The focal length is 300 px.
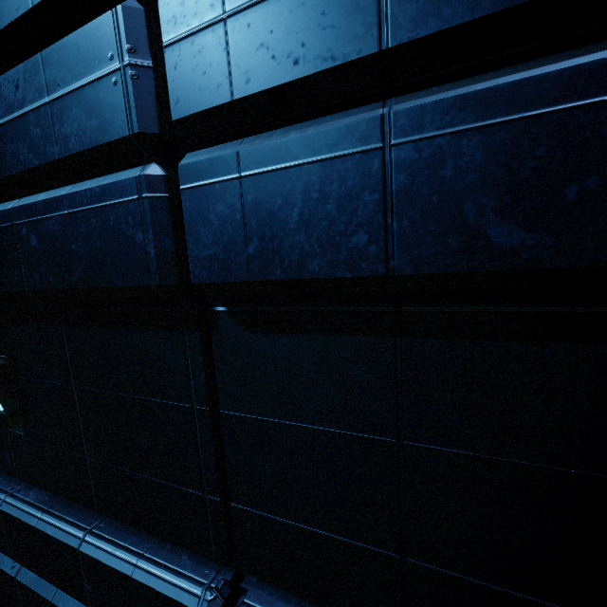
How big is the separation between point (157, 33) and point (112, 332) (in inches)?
83.9

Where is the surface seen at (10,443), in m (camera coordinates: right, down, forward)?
(-3.49, 1.67, 3.62)

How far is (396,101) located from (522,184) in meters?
0.61

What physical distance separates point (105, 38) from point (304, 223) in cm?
170

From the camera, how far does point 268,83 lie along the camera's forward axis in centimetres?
145

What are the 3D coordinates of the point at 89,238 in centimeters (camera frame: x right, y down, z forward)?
(-151, -46, 215)

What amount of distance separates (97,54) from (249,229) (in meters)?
1.50

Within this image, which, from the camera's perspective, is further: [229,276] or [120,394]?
[120,394]

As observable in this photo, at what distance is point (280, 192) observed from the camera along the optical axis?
59.7 inches

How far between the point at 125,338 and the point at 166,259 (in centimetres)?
97

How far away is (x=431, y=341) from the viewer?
1.55m

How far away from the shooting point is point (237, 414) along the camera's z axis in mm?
2139

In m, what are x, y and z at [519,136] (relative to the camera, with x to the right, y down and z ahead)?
(0.79, -0.61, 1.11)

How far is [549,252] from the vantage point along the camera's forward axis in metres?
1.13

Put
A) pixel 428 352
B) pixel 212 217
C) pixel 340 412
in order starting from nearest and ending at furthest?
pixel 428 352 → pixel 212 217 → pixel 340 412

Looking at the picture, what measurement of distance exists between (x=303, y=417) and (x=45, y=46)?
10.7 ft

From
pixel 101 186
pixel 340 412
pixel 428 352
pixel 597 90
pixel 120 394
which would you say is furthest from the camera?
pixel 120 394

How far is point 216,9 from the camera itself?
150 cm

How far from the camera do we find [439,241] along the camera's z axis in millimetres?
1269

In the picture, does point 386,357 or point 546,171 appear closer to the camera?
point 546,171

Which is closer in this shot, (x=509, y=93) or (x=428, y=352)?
(x=509, y=93)

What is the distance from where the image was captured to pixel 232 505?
2297 mm

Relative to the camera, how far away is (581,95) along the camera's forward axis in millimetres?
1027
